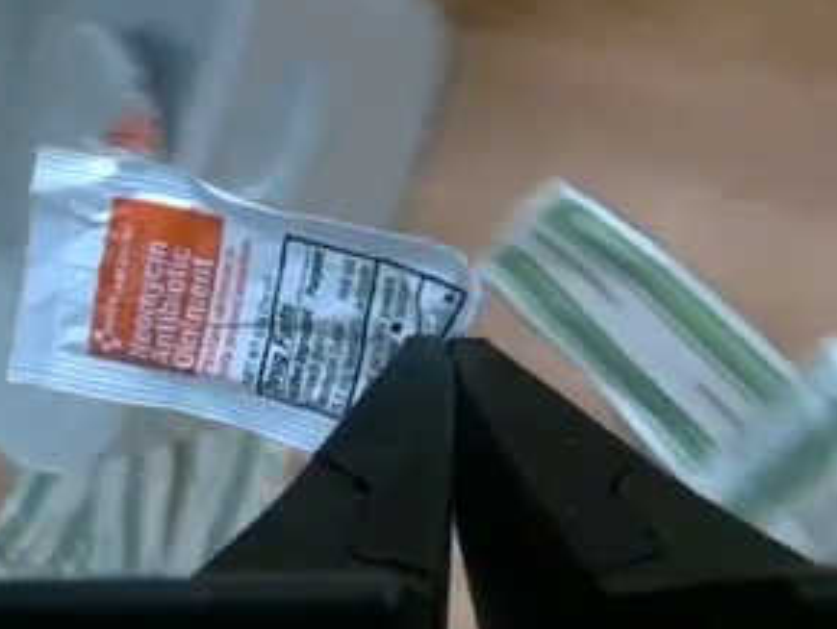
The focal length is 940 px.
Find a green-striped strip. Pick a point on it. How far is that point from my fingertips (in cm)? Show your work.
Where the fingertips would meet: at (461, 372), depth ≈ 10.9 cm
Green-striped strip: at (541, 292), depth ≈ 22.0 cm
Forward = object depth - fingertip depth = 22.0 - 10.9 = 11.1 cm
Right of the fingertips ≈ 2.9 cm
Down from the fingertips ≈ 0.0 cm
Distance = sqrt(forward^2 + right^2 + down^2) = sqrt(11.1^2 + 2.9^2 + 0.0^2) = 11.5 cm
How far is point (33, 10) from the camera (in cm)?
34.1
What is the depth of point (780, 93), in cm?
19.3
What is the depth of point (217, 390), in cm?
11.5
